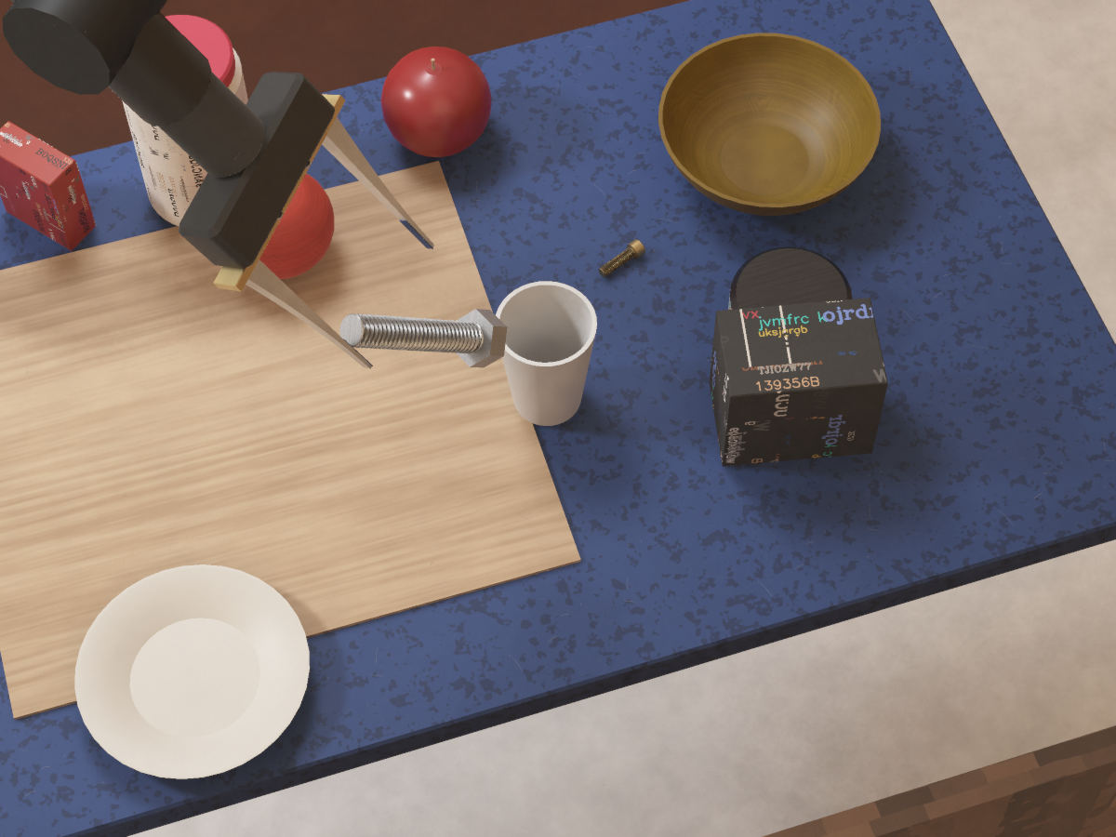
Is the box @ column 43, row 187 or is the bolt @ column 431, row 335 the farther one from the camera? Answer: The box
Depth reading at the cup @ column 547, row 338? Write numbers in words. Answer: One hundred fifty-two centimetres
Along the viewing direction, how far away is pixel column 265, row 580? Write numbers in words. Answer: One hundred forty-six centimetres
